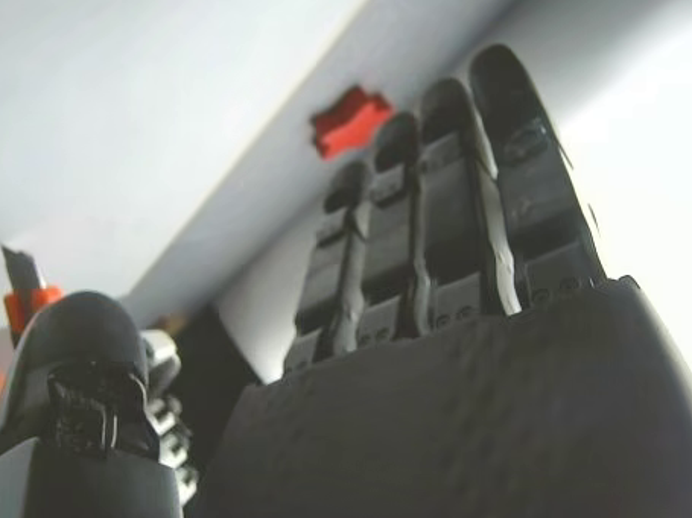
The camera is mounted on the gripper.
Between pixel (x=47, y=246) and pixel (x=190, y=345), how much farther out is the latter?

around 36.4 cm

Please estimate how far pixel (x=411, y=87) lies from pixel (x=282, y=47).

around 16.8 cm

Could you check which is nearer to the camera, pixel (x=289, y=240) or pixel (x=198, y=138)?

pixel (x=198, y=138)

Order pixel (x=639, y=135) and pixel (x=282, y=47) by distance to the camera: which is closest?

pixel (x=282, y=47)

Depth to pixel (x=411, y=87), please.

around 35.9 cm

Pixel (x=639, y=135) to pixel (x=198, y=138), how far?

around 29.7 cm

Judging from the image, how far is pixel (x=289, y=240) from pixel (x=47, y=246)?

around 27.6 cm

